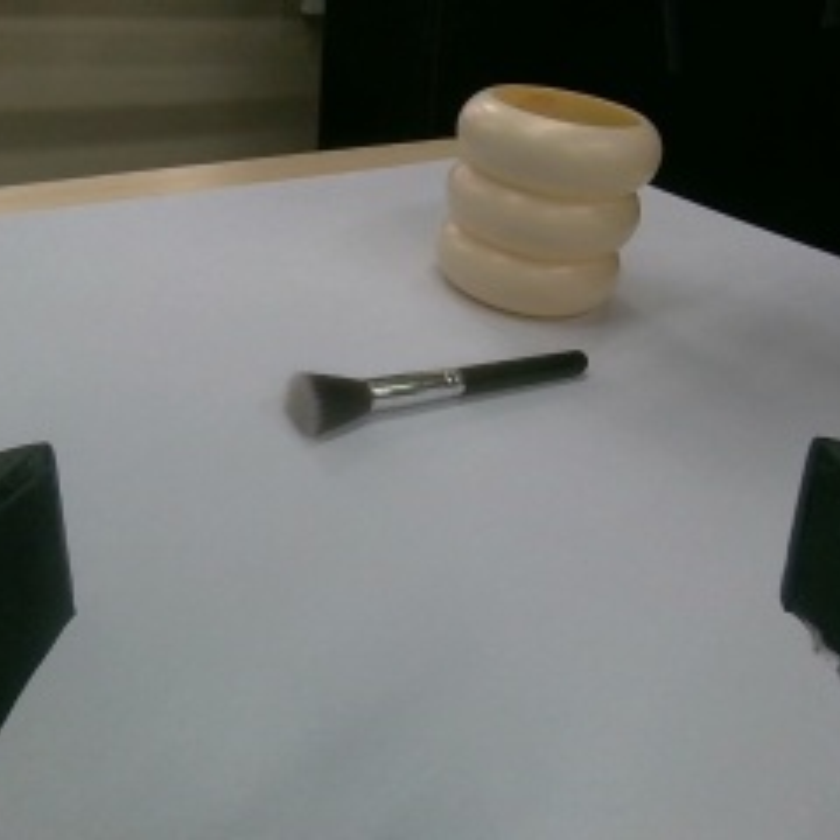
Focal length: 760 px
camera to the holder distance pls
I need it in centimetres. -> approximately 36.5 centimeters
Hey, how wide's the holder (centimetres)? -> approximately 9.7 centimeters
